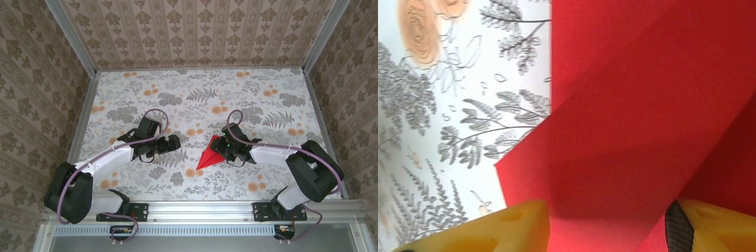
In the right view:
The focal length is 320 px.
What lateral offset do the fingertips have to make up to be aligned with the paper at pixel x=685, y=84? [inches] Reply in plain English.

Relative to the jaws, the side-to-side position of the paper at pixel x=685, y=84 is 0.7 inches right.

